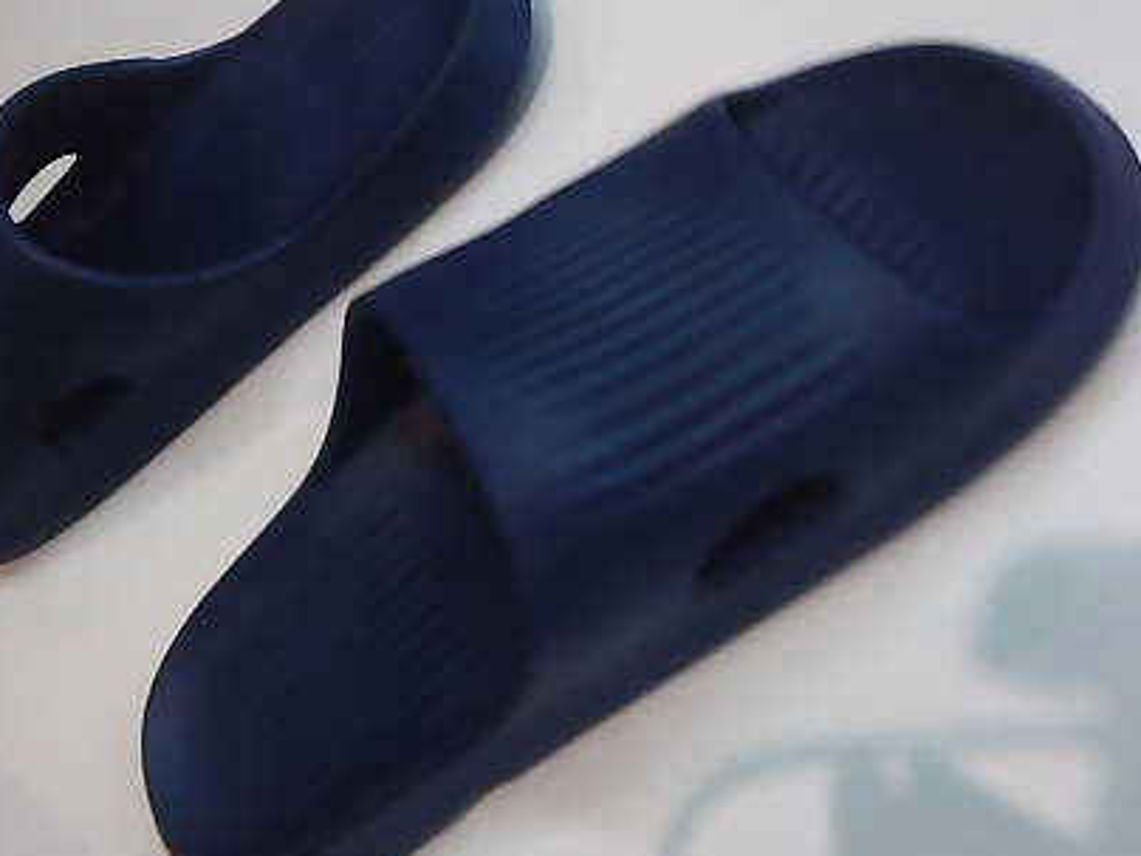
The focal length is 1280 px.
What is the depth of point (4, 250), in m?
0.366
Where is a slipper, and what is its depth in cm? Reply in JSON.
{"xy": [631, 413], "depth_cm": 25.1}
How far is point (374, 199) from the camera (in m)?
0.379
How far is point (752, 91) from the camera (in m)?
0.302
